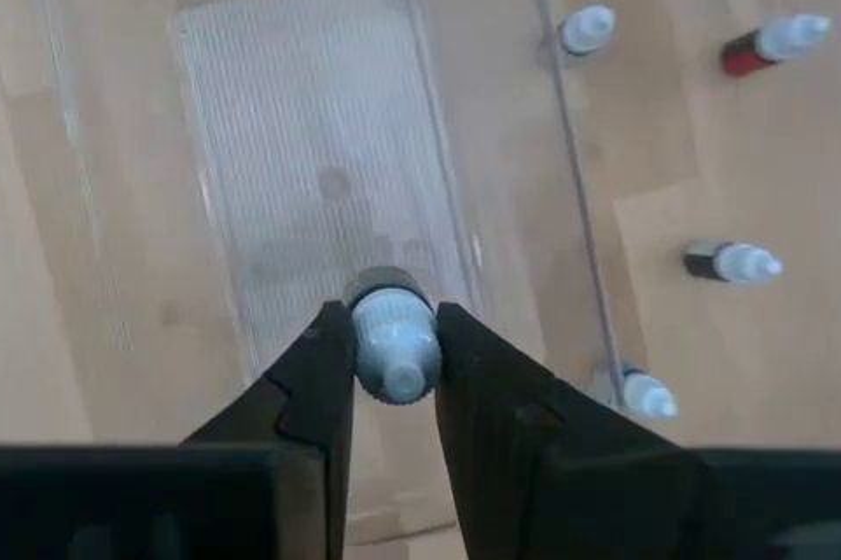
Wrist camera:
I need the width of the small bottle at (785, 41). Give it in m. ~0.019m
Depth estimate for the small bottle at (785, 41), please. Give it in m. ~0.241m
